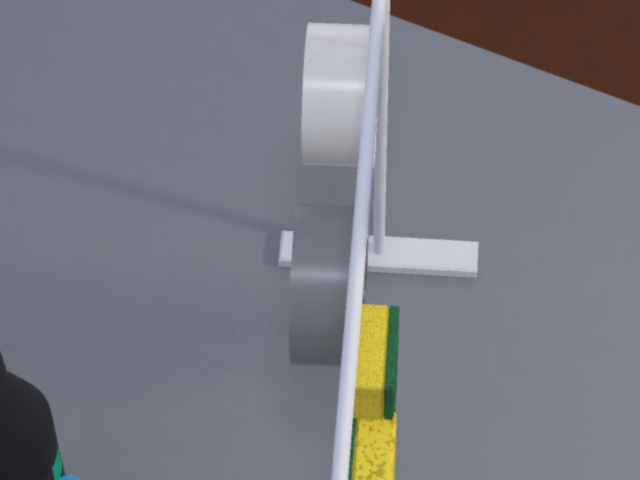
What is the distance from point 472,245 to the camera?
1.775 metres

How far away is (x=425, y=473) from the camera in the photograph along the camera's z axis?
5.478ft

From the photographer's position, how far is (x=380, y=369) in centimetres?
128.8

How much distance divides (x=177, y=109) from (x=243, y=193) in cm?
10.6

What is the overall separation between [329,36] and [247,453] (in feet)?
1.225

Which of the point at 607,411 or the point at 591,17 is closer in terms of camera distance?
the point at 607,411

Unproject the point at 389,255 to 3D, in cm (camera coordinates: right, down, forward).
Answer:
(5.6, 1.2, 177.1)

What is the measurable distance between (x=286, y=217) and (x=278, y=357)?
13.5cm

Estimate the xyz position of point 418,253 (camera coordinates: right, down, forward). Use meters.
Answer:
(0.079, 0.011, 1.771)

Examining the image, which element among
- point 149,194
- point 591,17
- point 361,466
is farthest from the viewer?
point 591,17

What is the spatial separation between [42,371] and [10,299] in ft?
0.244

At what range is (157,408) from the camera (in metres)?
1.705

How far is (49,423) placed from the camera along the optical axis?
4.859 feet

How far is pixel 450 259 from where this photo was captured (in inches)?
69.59

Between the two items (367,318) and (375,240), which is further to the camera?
(375,240)

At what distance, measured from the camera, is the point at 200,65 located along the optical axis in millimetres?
1901

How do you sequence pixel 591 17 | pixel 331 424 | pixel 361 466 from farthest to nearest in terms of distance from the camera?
1. pixel 591 17
2. pixel 331 424
3. pixel 361 466

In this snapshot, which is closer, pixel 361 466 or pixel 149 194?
pixel 361 466

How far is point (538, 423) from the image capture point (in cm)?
169.4

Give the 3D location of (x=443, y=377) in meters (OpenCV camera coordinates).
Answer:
(0.097, 0.107, 1.718)

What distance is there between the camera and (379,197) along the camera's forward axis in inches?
67.21

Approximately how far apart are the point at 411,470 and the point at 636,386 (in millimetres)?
191

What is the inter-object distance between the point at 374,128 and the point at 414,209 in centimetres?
44.1
